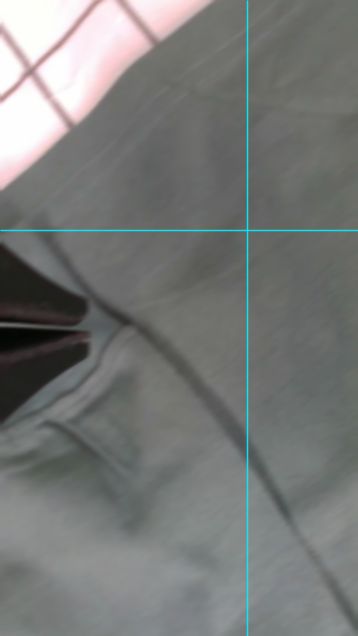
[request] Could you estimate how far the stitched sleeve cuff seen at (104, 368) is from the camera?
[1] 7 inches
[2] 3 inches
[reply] [1]
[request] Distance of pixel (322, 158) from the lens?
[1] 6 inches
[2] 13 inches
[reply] [1]
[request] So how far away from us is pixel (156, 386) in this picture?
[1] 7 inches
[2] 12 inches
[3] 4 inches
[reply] [1]
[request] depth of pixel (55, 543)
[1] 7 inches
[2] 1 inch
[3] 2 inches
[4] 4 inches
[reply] [1]
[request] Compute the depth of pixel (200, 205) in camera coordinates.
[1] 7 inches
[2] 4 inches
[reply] [1]
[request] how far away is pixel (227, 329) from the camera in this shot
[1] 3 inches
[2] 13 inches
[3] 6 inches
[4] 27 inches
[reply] [3]
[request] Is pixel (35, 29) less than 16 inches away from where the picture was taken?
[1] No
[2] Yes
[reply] [2]
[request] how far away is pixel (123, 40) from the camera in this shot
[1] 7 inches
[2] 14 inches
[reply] [1]
